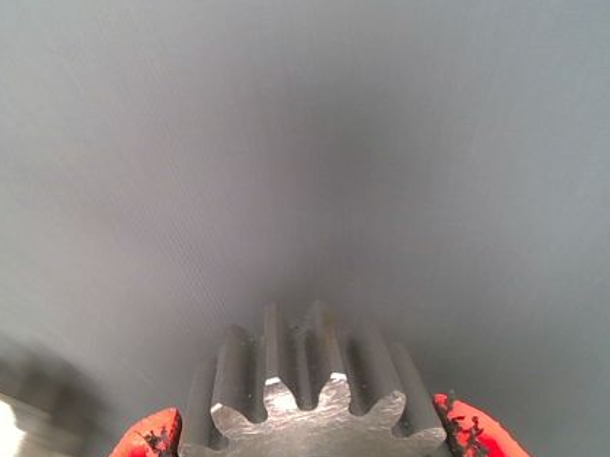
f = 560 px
Where along the depth axis is the spot at (111,89), counting from the camera? Answer in a sentence. The estimated depth of the spot at (111,89) from the camera is 0.135 m.
In this picture, how far from the camera is the spot at (146,253)? Answer in a sentence. The scene depth at the spot at (146,253) is 0.146 m.
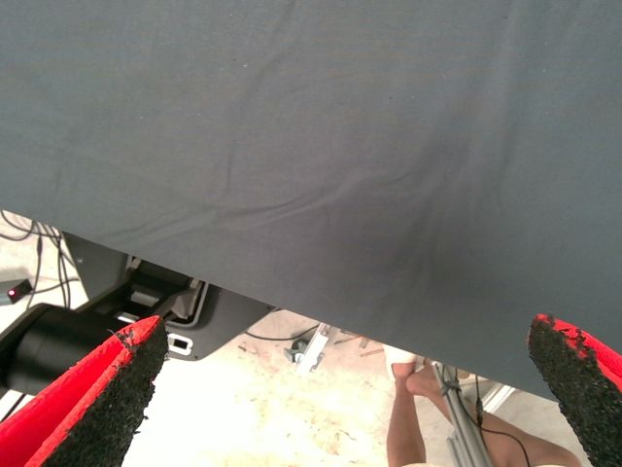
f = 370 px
Where along the depth axis is the spot at (237,98), counting from the camera? Answer in a sentence. The estimated depth of the spot at (237,98) from the camera is 0.251 m.
In this picture, how far from the camera is the spot at (537,348)? Answer in a sentence. The scene depth at the spot at (537,348) is 0.092 m.
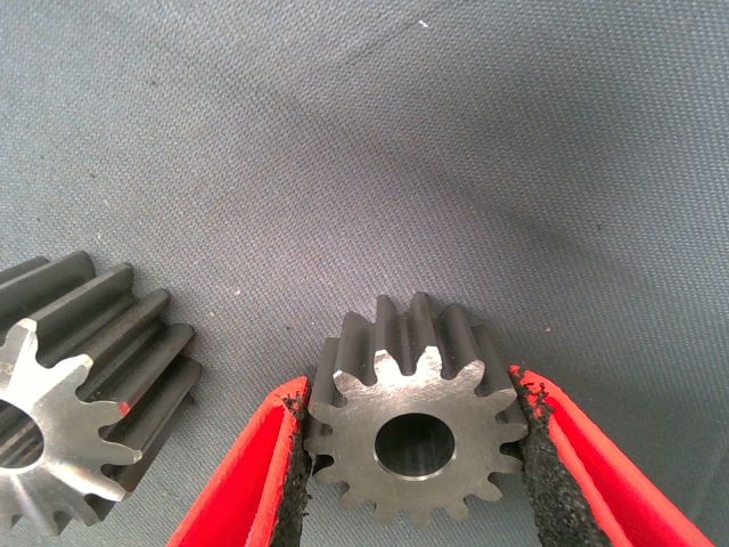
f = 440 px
Where along the depth axis is the spot at (291,309), counting from the camera? Answer in a sentence. The estimated depth of the spot at (291,309) from the camera is 0.100 m.
In this picture, how far from the camera is the spot at (324,243)? Answer in a sentence. The scene depth at the spot at (324,243) is 0.095 m.
